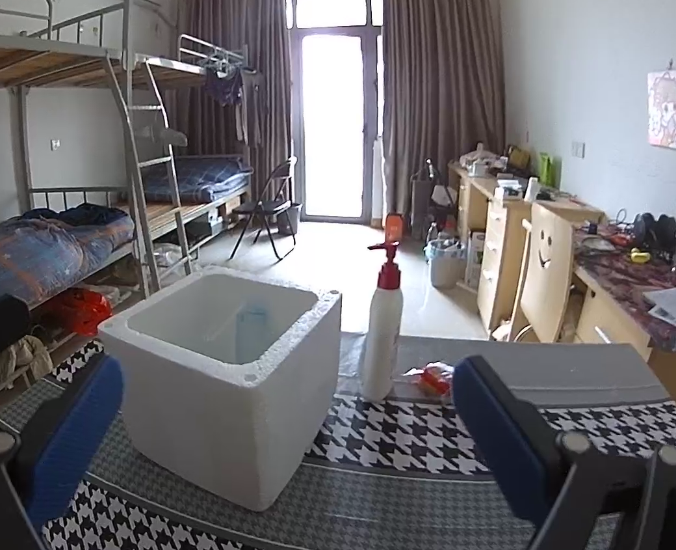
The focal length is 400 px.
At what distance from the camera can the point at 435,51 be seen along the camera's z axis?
3.262 metres

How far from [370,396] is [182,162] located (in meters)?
3.806

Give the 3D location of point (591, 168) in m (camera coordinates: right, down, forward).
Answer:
(1.393, -0.532, 1.788)

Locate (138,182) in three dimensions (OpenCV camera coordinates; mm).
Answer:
(-953, -436, 1705)

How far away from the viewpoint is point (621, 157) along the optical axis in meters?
1.466

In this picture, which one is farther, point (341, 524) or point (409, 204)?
point (409, 204)

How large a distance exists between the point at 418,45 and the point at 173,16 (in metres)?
2.580

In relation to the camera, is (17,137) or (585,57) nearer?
(585,57)

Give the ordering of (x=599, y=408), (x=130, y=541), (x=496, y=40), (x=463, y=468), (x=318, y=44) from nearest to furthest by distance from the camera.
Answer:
(x=130, y=541) < (x=463, y=468) < (x=599, y=408) < (x=496, y=40) < (x=318, y=44)

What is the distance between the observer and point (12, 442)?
0.192 feet

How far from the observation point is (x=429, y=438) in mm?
419

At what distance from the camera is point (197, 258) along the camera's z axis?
302.3 cm

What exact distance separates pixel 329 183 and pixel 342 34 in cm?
154.8

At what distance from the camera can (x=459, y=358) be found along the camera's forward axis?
1.875 feet

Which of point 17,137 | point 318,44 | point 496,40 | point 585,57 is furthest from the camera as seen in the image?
point 318,44

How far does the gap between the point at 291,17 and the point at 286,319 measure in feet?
13.050

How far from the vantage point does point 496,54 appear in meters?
3.171

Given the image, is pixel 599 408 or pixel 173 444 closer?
pixel 173 444

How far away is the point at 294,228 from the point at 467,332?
196.9 centimetres

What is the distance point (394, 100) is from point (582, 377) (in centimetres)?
347.9

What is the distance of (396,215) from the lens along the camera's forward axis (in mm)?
3399

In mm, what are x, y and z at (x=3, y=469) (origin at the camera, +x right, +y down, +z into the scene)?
(-64, 41, 51)

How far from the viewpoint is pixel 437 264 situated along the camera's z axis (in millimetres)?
2634
